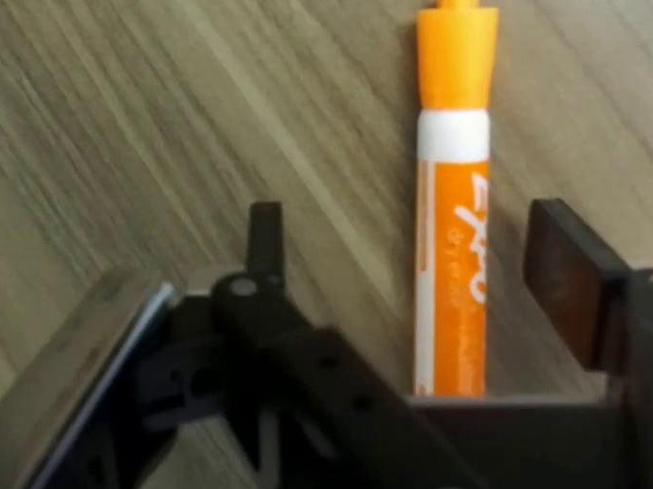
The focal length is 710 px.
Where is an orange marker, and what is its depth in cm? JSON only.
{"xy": [457, 26], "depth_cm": 16.7}
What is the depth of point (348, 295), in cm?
19.5
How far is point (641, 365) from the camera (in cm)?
9.5
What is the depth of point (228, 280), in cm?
12.5
